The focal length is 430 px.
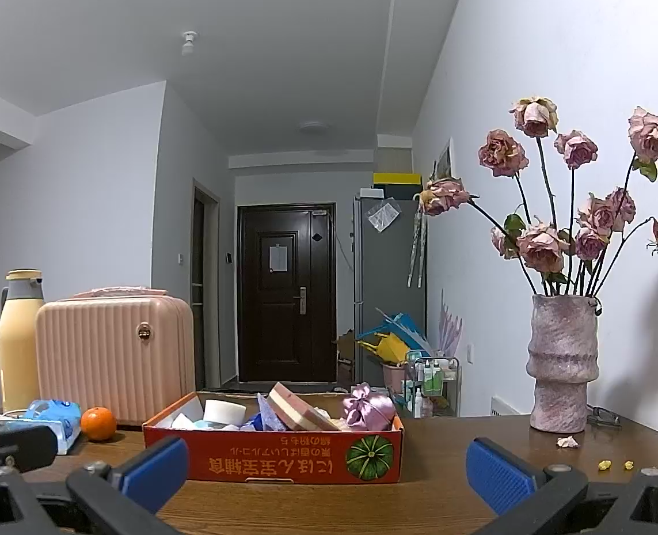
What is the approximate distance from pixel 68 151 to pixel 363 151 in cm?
311.3

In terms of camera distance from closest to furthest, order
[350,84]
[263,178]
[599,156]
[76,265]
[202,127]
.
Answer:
[599,156] → [76,265] → [350,84] → [202,127] → [263,178]

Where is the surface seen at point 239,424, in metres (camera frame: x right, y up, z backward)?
(-0.128, -0.218, -0.566)

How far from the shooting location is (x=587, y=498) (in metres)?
0.069

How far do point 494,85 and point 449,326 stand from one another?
56.37 inches

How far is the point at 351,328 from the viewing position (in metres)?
4.959

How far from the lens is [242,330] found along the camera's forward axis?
196.96 inches

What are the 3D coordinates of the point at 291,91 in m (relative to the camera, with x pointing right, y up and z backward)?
(-0.305, 1.479, -3.368)

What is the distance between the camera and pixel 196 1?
206.7cm

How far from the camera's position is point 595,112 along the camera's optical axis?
81.3 centimetres

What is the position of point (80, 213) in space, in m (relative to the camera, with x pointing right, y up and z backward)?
(-1.897, 0.488, -2.906)

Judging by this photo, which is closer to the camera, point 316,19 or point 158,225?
point 316,19

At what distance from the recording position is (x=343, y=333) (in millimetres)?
4970

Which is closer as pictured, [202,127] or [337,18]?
[337,18]

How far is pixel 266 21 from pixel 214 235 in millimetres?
2478

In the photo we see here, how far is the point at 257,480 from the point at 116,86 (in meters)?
3.405

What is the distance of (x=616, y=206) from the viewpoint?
571 millimetres

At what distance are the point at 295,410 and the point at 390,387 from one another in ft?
8.316

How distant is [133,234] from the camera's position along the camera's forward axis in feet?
9.442

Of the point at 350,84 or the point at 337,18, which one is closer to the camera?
the point at 337,18

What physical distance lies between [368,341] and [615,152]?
8.144 ft

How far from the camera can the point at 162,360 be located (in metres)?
0.671

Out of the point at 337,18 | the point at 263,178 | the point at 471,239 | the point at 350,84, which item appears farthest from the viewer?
the point at 263,178
